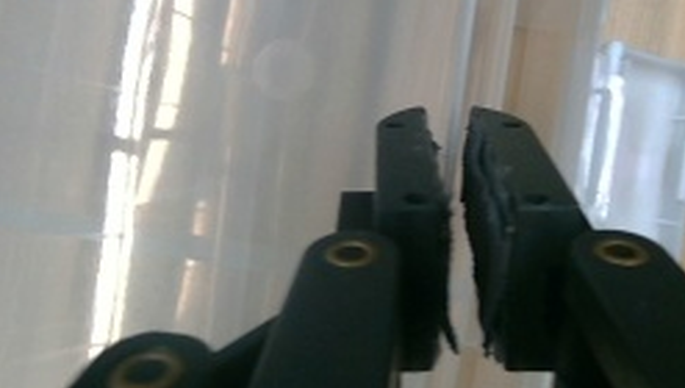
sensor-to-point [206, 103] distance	197 mm
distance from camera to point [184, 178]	197 mm
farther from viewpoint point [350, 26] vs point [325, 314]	point [350, 26]
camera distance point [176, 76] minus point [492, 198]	109 mm
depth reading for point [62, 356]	195 mm
